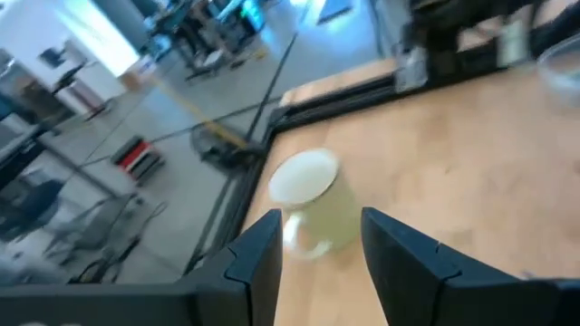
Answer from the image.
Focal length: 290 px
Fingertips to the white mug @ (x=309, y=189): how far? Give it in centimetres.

21.6

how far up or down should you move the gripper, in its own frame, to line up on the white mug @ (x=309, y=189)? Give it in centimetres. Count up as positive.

-8.0

